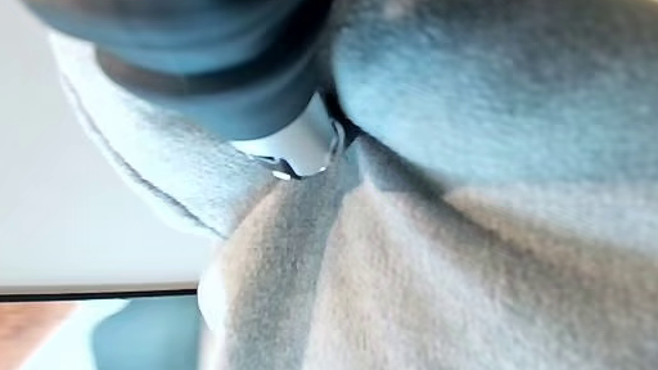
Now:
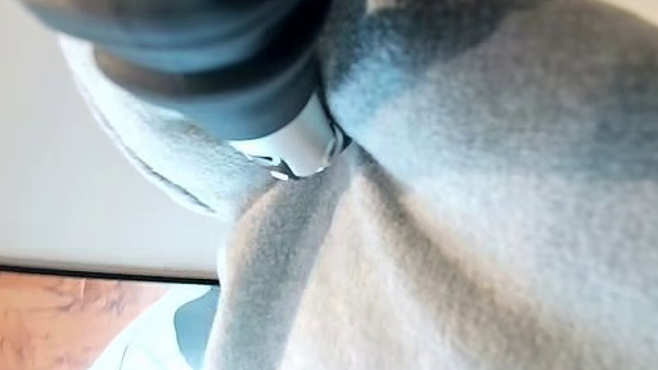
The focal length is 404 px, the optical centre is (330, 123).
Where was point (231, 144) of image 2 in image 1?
on the gripper
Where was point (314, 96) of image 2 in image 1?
on the gripper
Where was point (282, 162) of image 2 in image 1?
on the gripper
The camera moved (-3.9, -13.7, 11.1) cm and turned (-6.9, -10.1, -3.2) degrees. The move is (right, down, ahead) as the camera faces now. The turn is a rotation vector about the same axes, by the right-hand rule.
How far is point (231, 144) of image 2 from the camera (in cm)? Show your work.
In image 1: it moves with the camera, so can't triangulate
Depth by eye: about 10.0 cm
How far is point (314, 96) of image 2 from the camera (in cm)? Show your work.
In image 1: it moves with the camera, so can't triangulate
Depth by eye: about 9.7 cm
